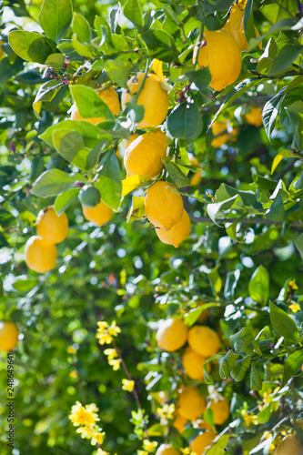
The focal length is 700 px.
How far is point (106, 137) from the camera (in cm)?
91.6
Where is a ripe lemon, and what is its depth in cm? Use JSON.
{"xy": [220, 58], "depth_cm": 102.3}
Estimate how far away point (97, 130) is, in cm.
93.1
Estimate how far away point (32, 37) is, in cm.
115.3
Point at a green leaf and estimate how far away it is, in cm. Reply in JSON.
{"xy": [110, 181], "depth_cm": 94.9}
